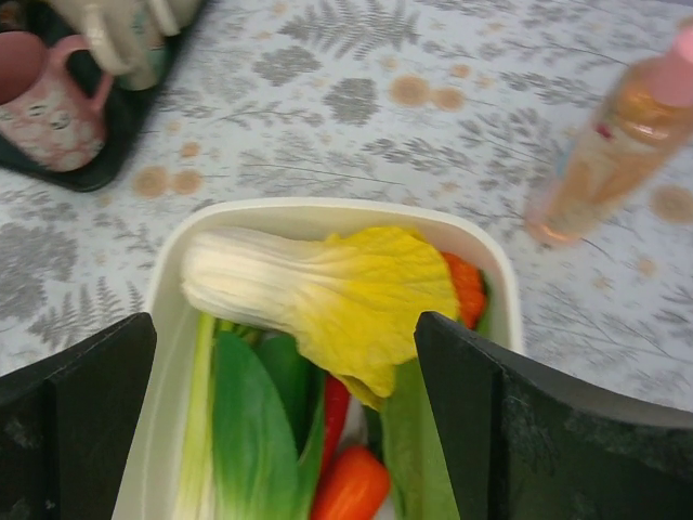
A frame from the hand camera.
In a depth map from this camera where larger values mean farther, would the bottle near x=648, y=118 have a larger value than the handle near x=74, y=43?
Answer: no
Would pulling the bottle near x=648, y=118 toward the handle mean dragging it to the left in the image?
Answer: yes
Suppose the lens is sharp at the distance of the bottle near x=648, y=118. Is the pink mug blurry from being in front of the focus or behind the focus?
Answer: behind the focus
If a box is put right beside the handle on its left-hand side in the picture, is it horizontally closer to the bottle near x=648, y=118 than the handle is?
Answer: no
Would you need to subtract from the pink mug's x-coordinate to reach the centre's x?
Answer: no
